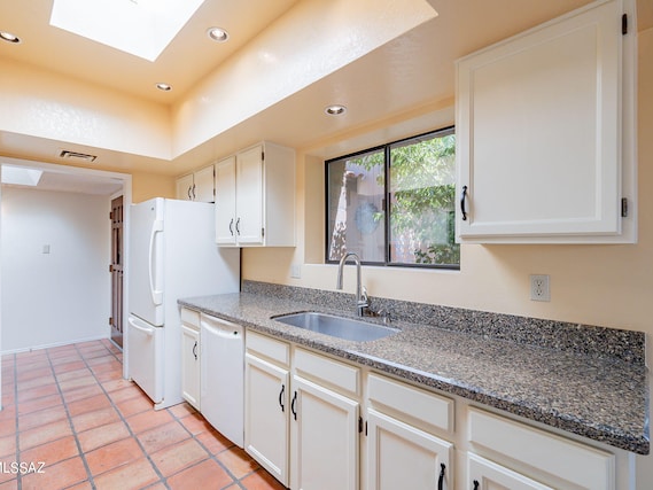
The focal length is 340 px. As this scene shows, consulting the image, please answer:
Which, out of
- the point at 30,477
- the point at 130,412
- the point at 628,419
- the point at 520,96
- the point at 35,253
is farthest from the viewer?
the point at 35,253

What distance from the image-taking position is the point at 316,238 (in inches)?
104

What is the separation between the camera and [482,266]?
1.65 m

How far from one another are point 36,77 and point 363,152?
230 centimetres

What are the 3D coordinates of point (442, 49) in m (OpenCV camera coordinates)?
(0.45, -0.77, 1.36)

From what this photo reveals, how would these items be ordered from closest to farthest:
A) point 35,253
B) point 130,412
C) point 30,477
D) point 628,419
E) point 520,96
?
point 628,419
point 520,96
point 30,477
point 130,412
point 35,253

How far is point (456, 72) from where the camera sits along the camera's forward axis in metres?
1.42

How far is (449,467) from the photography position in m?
1.12

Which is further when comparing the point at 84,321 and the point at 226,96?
the point at 84,321

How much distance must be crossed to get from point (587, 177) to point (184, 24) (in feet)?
6.67

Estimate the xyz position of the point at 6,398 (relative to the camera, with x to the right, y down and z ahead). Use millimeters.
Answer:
(-2675, 1284, 2707)

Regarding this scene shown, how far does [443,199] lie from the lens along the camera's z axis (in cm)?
201

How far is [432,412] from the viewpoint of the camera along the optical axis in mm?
1151

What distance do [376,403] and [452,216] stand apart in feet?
3.73

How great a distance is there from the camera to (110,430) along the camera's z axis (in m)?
2.27

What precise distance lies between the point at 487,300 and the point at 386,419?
747 millimetres

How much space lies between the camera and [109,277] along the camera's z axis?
449 centimetres

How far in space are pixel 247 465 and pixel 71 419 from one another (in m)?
1.48

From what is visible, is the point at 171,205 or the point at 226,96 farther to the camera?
the point at 171,205

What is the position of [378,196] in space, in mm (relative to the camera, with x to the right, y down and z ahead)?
(356, -336, 2379)

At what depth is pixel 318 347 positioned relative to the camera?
59.0 inches

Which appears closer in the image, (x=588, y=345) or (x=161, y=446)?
(x=588, y=345)

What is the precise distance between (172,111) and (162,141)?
27 cm
